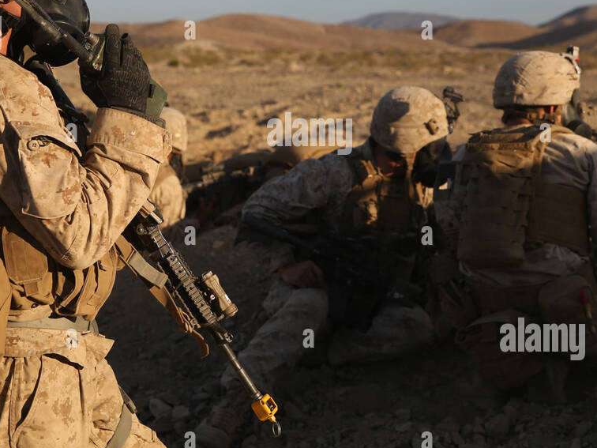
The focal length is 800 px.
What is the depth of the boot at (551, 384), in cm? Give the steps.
Edge pixels: (552, 357), (552, 405)
Physical size ≈ 26.7 cm
Size in pixels = 405 − 357 = 48 px
Depth = focal length × physical size / size in pixels = 800 × 26.7 / 48 = 445.0 cm
